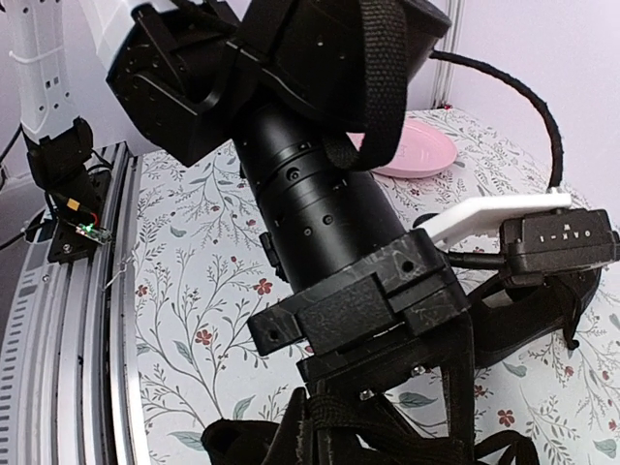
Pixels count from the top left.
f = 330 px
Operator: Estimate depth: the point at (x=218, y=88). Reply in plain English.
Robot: Looking through the camera, the point at (x=218, y=88) is about 0.133 meters away.
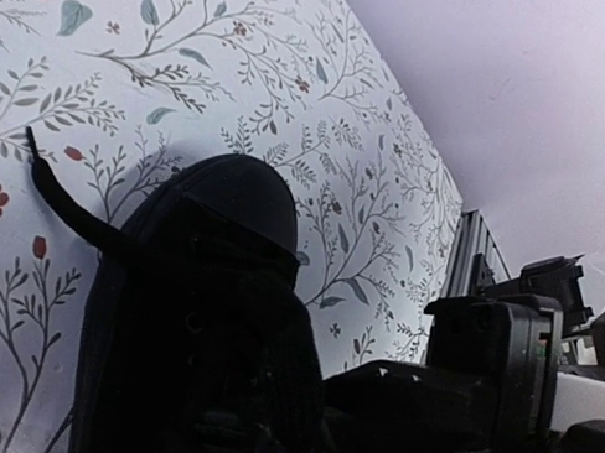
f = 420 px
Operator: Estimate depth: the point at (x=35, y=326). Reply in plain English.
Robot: Looking through the camera, the point at (x=35, y=326) is about 0.139 meters away.
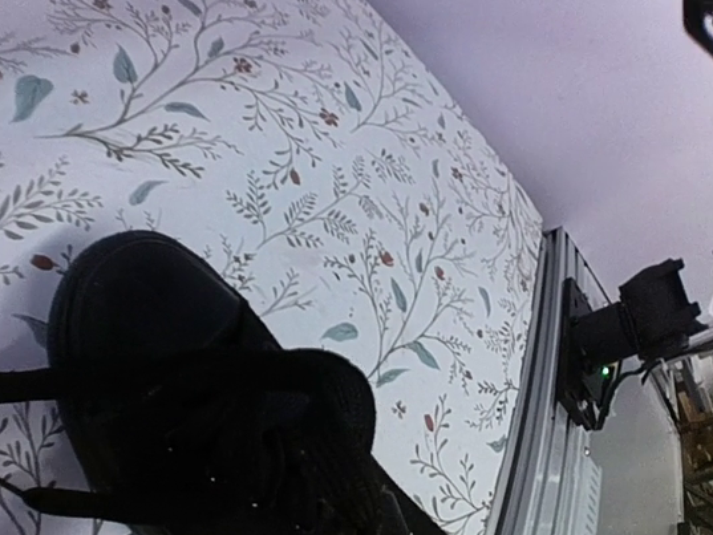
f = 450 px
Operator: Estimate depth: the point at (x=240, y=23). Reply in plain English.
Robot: Looking through the camera, the point at (x=240, y=23) is about 0.304 meters away.
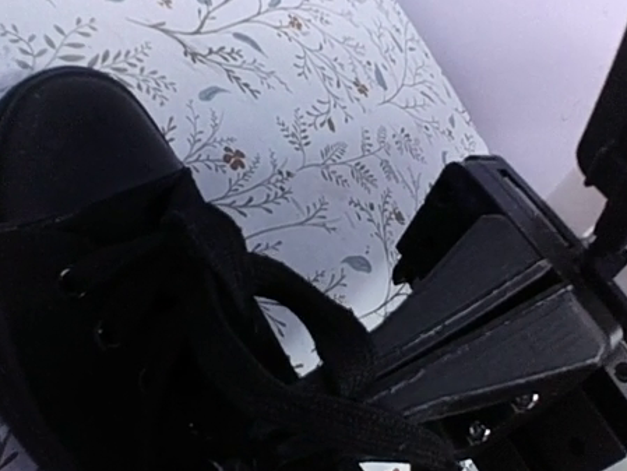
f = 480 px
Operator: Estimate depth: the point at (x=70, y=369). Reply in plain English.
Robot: Looking through the camera, the point at (x=70, y=369) is about 0.106 meters away.
